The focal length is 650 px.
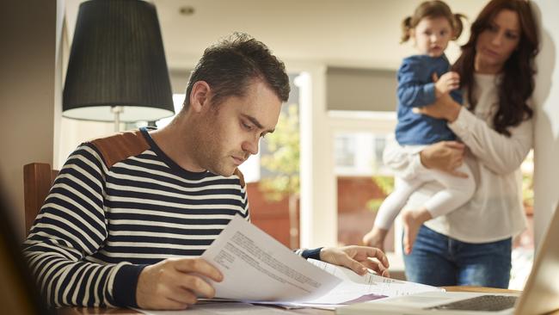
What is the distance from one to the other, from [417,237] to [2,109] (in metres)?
1.31

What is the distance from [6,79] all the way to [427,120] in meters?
1.37

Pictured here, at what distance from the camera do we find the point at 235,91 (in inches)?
47.7

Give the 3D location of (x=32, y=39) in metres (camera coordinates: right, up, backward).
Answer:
(-0.66, 0.32, -1.73)

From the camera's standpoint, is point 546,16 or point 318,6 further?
point 318,6

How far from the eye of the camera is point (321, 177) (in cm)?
645

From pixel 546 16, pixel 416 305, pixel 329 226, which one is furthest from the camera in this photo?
pixel 329 226

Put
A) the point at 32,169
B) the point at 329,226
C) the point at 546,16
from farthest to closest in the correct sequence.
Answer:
1. the point at 329,226
2. the point at 546,16
3. the point at 32,169

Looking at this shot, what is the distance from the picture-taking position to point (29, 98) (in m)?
1.74

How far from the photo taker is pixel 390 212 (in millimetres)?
2395

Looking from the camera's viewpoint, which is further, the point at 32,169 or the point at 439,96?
the point at 439,96

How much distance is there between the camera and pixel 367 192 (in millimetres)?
7996

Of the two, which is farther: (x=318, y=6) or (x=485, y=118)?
(x=318, y=6)

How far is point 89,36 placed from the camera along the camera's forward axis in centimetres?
227

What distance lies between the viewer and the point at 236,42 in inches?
49.4

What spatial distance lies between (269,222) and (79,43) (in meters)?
6.42

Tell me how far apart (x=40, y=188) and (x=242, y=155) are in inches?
14.5

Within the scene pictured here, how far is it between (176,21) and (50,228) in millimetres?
4412

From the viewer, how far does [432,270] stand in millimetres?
2010

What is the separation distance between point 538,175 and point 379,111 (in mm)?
4558

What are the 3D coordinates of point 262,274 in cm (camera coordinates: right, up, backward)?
(-2, -14, -80)

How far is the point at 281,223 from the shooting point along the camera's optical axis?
8.52 metres

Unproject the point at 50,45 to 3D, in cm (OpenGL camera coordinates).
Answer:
(-62, 31, -177)
